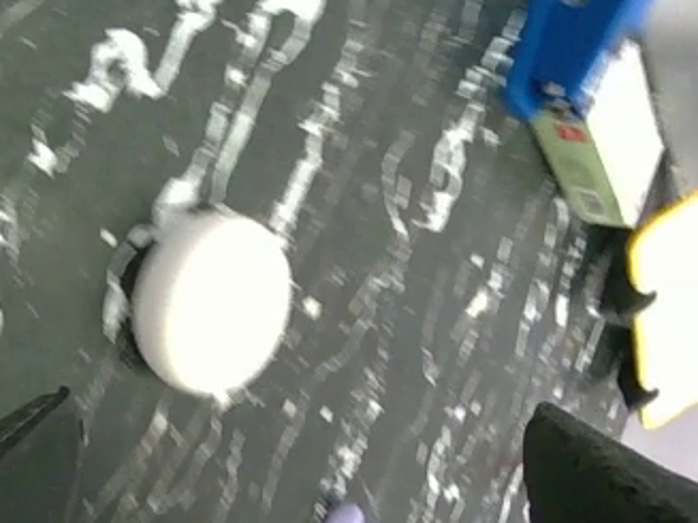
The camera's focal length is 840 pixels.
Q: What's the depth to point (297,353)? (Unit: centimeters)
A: That's 28.6 centimeters.
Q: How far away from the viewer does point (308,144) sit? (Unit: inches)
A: It's roughly 10.4 inches from the lens.
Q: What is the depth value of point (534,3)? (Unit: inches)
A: Approximately 15.0 inches.
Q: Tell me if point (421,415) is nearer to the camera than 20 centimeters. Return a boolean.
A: false
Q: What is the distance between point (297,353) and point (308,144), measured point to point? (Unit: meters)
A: ~0.072 meters
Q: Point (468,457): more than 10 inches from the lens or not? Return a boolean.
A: true
